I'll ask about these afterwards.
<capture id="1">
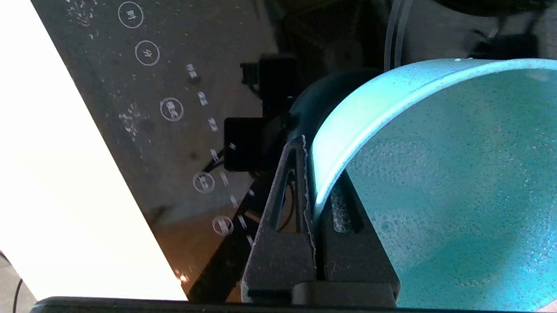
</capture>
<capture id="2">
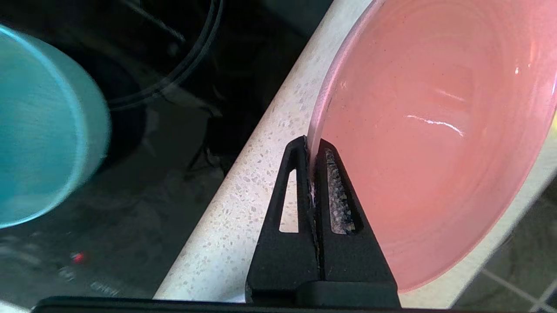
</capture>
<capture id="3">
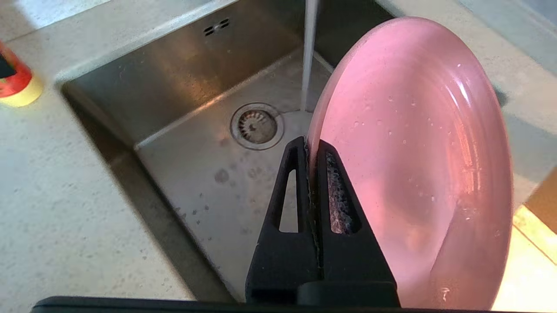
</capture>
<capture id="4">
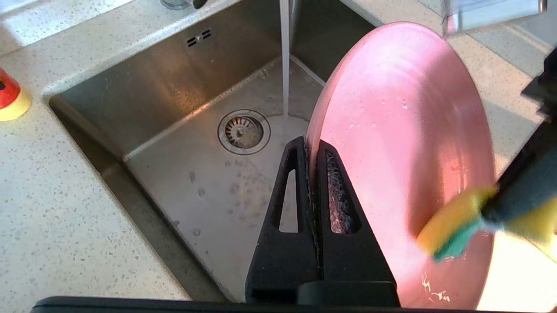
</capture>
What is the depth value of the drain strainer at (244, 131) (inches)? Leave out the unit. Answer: 24.4
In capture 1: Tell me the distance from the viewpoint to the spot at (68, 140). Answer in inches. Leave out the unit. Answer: 6.2
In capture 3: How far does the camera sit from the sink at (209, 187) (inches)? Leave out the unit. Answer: 21.2
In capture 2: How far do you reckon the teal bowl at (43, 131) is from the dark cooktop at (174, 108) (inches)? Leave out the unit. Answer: 3.6
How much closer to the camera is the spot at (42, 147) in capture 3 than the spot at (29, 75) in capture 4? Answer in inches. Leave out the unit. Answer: 2.1
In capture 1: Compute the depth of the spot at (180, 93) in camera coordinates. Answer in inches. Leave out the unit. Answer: 6.3
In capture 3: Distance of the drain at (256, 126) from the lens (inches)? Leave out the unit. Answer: 23.6
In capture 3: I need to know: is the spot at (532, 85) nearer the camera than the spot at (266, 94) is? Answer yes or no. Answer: Yes
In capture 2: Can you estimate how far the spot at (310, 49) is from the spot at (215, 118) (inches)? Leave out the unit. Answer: 3.8
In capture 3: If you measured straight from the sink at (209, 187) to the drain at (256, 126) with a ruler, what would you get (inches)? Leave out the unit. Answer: 6.4
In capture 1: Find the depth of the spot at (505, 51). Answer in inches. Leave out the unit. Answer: 6.9
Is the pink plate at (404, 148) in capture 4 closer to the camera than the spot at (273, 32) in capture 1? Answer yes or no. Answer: No
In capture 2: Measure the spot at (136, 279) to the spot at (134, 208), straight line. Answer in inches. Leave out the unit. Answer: 2.5
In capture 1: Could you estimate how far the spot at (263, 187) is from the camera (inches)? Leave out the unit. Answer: 7.0
